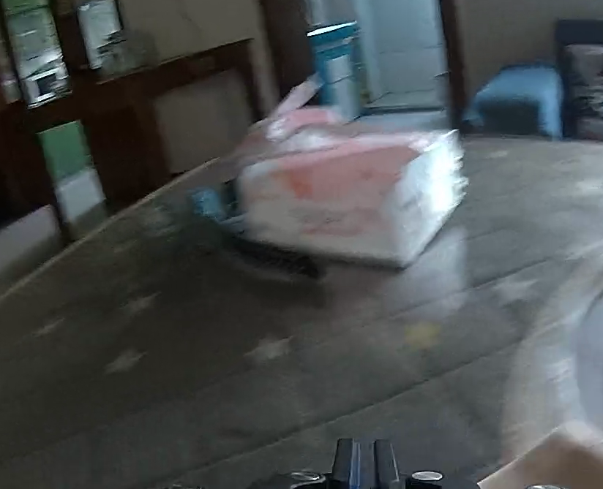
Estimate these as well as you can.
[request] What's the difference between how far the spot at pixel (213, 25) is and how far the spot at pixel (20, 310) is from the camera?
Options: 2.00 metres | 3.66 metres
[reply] 2.00 metres
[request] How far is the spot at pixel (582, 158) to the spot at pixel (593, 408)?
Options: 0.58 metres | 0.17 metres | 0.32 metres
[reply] 0.32 metres
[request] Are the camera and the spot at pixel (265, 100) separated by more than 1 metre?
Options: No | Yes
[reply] Yes
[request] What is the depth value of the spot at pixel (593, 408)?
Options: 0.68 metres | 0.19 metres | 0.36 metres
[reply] 0.19 metres
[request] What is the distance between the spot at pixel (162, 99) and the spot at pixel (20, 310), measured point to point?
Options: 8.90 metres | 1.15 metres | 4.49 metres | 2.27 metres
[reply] 2.27 metres
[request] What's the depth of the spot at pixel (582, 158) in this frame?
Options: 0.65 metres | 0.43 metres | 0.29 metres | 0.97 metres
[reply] 0.43 metres
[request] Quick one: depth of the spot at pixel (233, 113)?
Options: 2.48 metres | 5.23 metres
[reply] 2.48 metres
